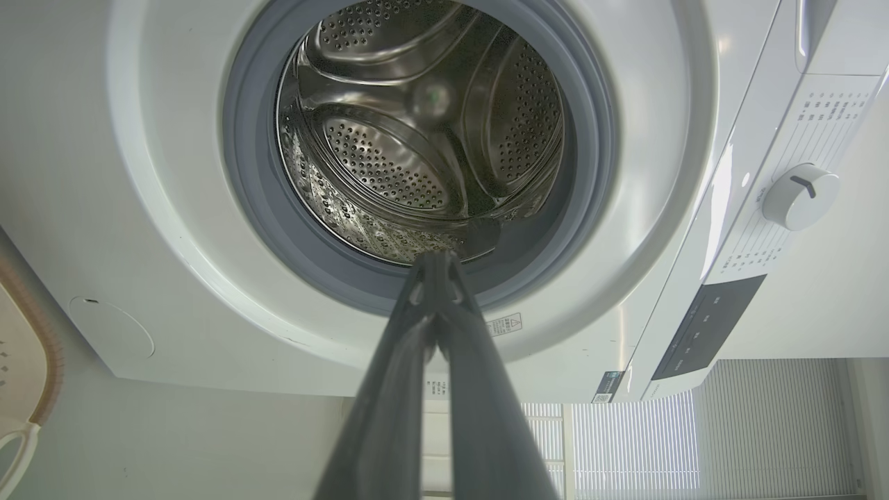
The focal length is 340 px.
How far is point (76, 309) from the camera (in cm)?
40.4
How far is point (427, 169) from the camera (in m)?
0.722
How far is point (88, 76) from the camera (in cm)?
25.7
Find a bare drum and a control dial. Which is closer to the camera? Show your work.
Bare drum: at (417, 139), depth ≈ 68.6 cm
Control dial: at (799, 196), depth ≈ 27.1 cm
Compare the depths: 27.1 < 68.6
Closer to the camera: control dial
